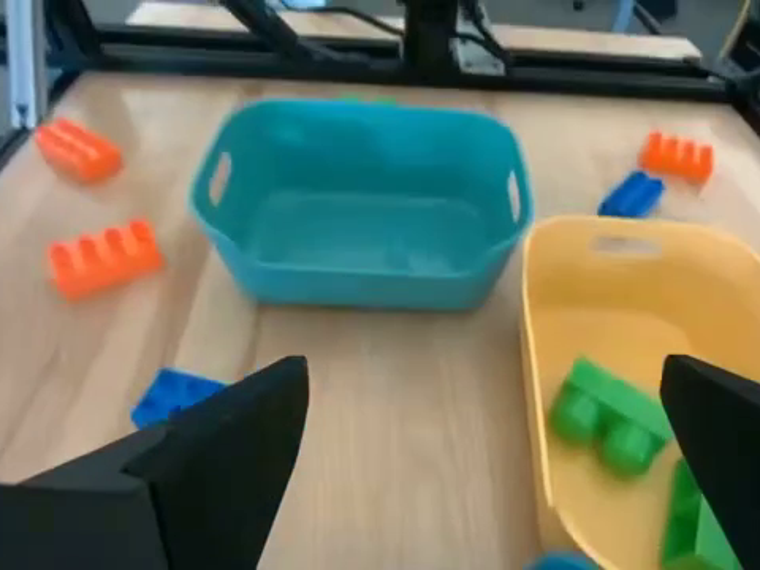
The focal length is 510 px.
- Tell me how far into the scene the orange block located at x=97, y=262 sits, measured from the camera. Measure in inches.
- Maybe 12.8 in.
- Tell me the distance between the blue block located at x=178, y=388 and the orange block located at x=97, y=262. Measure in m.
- ~0.121 m
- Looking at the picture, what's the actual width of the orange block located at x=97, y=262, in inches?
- roughly 1.4 in
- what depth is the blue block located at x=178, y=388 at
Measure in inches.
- Looks like 10.6 in.
